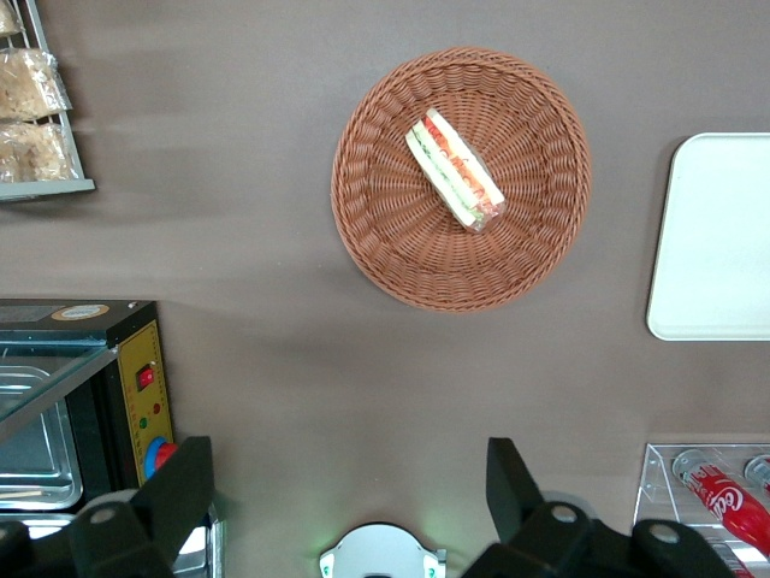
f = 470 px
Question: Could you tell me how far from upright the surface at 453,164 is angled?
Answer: Approx. 49 deg

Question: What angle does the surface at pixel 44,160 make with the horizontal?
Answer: Approx. 23 deg

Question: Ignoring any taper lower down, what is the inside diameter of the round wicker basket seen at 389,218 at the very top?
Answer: Approx. 10.8 inches

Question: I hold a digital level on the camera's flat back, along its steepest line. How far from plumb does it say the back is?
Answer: Approx. 74 deg

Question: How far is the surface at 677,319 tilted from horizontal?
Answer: Approx. 1 deg

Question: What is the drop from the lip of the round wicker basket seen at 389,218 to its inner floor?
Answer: Approx. 1.9 inches

